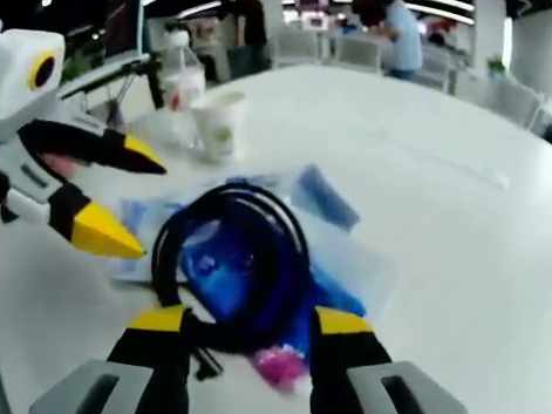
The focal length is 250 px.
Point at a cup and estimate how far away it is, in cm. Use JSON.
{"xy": [217, 113], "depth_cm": 27.3}
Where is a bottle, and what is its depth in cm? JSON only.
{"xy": [183, 75], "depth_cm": 30.2}
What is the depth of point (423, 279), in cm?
15.5
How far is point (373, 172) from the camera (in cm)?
27.3
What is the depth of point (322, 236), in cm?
15.0
